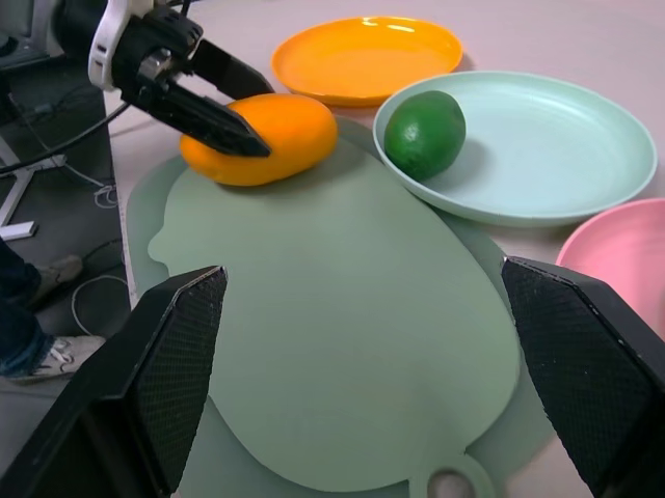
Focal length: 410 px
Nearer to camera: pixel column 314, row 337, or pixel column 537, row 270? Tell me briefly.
Pixel column 537, row 270, it seems.

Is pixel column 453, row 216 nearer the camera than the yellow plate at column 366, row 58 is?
yes

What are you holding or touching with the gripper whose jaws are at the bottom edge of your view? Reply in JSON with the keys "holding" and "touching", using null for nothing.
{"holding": null, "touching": null}

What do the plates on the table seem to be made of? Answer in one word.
Plastic

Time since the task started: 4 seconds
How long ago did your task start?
The task started 4 seconds ago.

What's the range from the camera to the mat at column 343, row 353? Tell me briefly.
Looks like 21 centimetres.

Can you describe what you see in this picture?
A tabletop with a pear-shaped green board, several colourful plates, a green fruit on one of them, and another robot gripper at an orange, rounded object, with a person's feet visible on the floor beyond.

